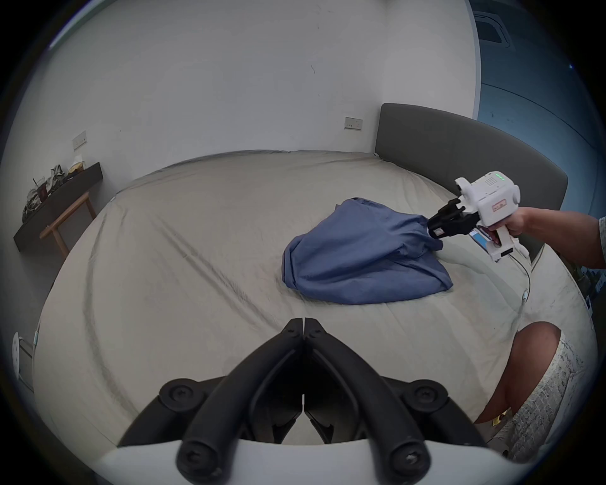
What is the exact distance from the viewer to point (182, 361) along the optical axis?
0.171 metres

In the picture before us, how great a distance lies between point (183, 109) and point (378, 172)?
1255 mm

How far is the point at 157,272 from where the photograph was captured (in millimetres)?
284

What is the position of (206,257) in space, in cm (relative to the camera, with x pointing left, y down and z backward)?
(19.5, 2.9, -33.1)

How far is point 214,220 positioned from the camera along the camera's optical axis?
1.436 ft

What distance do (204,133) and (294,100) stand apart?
2.099ft

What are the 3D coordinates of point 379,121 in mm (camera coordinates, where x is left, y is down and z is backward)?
(-652, -1038, -1208)

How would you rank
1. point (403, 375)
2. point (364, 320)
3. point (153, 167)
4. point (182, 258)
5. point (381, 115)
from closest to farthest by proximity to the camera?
1. point (403, 375)
2. point (364, 320)
3. point (182, 258)
4. point (153, 167)
5. point (381, 115)

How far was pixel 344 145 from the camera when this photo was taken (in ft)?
4.313

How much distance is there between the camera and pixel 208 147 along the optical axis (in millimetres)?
973

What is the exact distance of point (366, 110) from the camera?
1165 millimetres

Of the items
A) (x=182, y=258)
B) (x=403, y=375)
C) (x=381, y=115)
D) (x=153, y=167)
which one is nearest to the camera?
(x=403, y=375)

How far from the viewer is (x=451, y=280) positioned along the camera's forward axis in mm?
309

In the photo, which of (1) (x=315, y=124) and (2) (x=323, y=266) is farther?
(1) (x=315, y=124)

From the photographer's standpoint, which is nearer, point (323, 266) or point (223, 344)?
point (223, 344)

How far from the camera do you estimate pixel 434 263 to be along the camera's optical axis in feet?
1.093

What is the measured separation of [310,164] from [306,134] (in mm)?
468

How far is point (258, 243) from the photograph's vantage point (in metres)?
0.372

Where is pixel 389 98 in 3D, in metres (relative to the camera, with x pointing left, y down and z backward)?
(-0.720, -1.211, -1.063)

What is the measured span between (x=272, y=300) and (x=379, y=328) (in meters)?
0.170

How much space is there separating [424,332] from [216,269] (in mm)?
378

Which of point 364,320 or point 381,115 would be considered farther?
point 381,115

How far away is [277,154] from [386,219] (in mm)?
941
